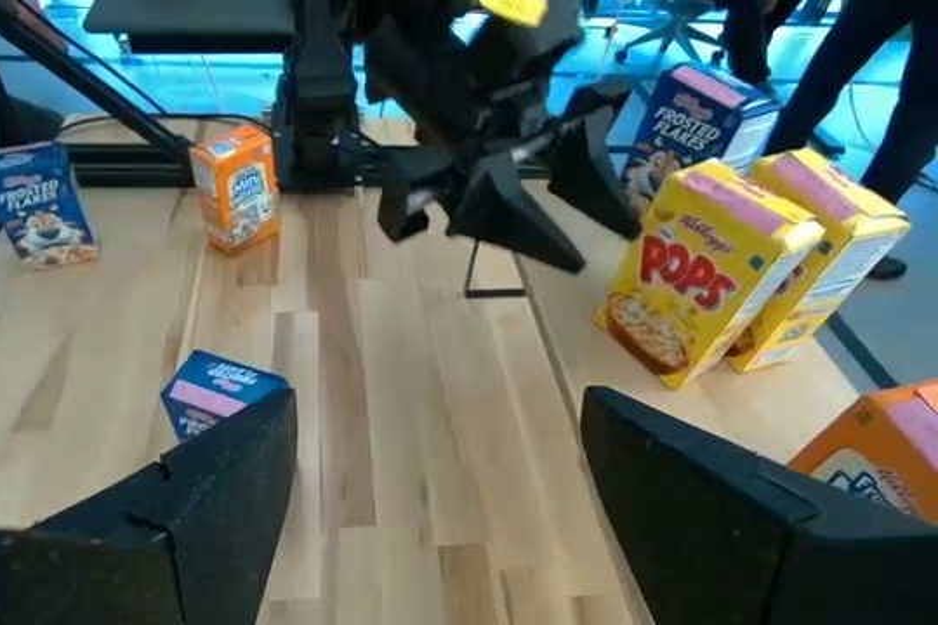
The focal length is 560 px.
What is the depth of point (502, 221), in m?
0.313
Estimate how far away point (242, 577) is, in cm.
7.9
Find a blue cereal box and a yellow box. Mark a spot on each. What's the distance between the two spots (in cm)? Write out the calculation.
Blue cereal box: at (25, 174), depth ≈ 52.7 cm
Yellow box: at (726, 236), depth ≈ 29.7 cm
Difference across the image ≈ 53.4 cm
Depth difference = 52.7 − 29.7 = 23.0 cm
Total distance = √(difference across the image² + depth difference²) = √(53.4² + 23.0²) = 58.1 cm
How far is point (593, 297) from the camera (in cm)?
41.5
